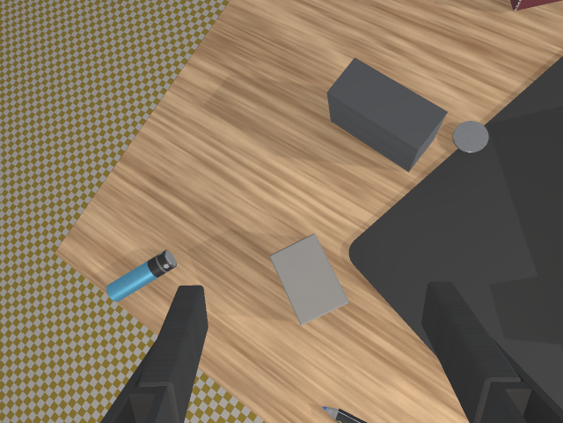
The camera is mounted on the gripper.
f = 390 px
The real-world distance between the battery at column 141, row 276 and point column 532, row 275 is approximately 10.0 inches.
The estimated depth of the coin at column 471, row 137 from the camera is 10.3 inches.
As far as I can tell, the battery at column 141, row 276 is 10.7 inches from the camera.
The camera depth at the block at column 309, row 279 is 9.3 inches.
Of point column 44, row 345 and point column 532, row 275, the lower depth value goes to point column 532, row 275.
